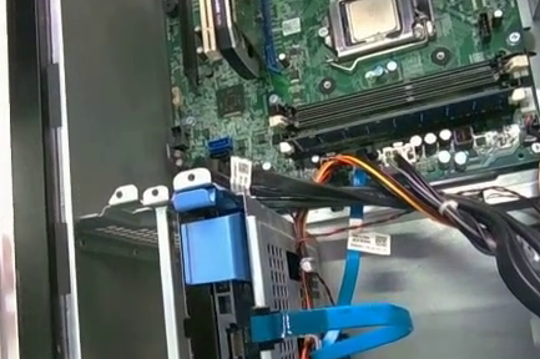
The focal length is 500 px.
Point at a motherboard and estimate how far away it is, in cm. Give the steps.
Position in the image: (313, 50)
Endpoints: (171, 62), (528, 62)
Span in pixels = 528 - 171 = 357 px
Physical span: about 25.0 cm
Depth = focal length * physical span / span in pixels = 500 * 25.0 / 357 = 35.0 cm
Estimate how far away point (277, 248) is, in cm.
24.6
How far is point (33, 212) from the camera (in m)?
0.216
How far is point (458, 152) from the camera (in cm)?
30.3
